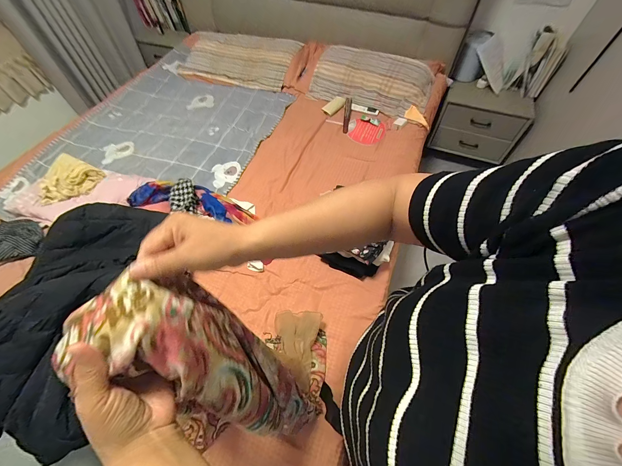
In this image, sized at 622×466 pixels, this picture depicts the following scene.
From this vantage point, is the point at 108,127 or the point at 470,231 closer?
the point at 470,231

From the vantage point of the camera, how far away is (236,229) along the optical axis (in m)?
0.283

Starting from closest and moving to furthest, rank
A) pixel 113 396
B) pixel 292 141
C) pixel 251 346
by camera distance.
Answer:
pixel 113 396
pixel 251 346
pixel 292 141

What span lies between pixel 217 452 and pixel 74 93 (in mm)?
2585

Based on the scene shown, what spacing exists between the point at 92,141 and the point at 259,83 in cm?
101.4

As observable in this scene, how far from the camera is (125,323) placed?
232 mm

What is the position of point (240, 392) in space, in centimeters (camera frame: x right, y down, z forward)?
(-8.9, 20.0, 33.4)

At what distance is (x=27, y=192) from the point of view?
1.029m

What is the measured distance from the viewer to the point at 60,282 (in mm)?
760

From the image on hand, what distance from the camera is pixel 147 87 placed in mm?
1743

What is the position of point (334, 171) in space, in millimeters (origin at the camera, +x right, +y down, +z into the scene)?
(118, -301, 1292)

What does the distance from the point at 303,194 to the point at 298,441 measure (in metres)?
0.901

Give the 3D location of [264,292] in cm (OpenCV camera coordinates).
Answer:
(-15.7, 20.3, 91.1)

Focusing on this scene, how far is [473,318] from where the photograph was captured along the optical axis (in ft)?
0.674

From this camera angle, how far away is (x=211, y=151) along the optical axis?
1327mm

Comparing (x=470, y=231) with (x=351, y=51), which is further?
(x=351, y=51)

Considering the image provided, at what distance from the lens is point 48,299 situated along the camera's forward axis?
2.396 ft

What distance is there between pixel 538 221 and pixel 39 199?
1462 millimetres

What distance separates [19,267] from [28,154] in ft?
3.080

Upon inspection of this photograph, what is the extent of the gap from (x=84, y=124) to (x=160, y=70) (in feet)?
2.285

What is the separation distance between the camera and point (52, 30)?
68.74 inches

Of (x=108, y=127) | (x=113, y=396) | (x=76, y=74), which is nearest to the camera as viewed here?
(x=113, y=396)
